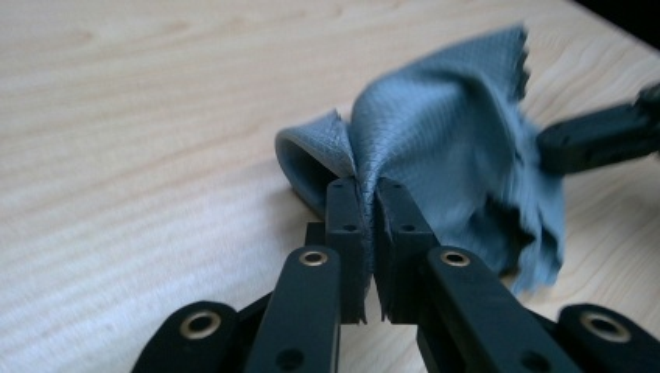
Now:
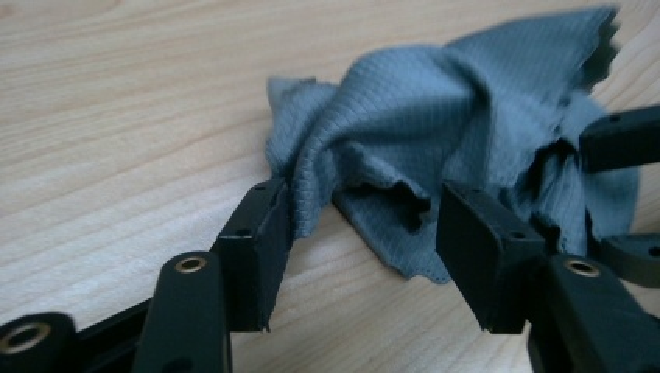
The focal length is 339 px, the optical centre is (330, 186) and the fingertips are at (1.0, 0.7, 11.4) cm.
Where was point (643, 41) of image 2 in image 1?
[555, 72]
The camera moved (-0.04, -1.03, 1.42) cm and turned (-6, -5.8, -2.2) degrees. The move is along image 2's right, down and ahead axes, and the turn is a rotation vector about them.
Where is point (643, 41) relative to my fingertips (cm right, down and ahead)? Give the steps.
In image 1: (555, 72)
Lens distortion: small
Corrected for the turn = (555, 72) rotated by (6, 5.8, 2.2) degrees = (625, 30)
Disparity in x = 625 − 643 = -18 px
Pixels from centre = 625 − 330 = 295 px
Depth = (focal length × move right − pixels from centre × move ahead) / disparity = (339 × (-0.04) − 295 × 1.42) / (-18) = (-13.56 − 418.9) / (-18) = -432.46 / (-18) = 24.0 cm
Right of the camera ≈ 22.3 cm
Down from the camera ≈ -10.5 cm
Offset = (right, down, depth) − fingertips = (22.3, -10.5, 24.0) − (1.0, 0.7, 11.4) = (21.3, -11.2, 12.6) cm
If I closed now, would that point be between the fingertips? no
